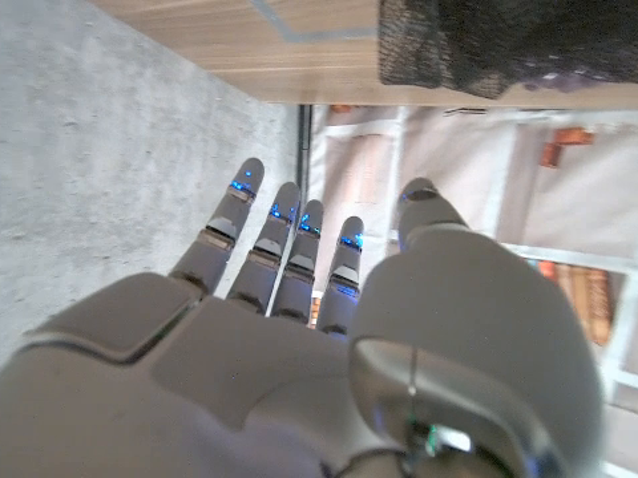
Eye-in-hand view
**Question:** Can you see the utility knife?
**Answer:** no

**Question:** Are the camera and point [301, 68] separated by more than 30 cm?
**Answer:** yes

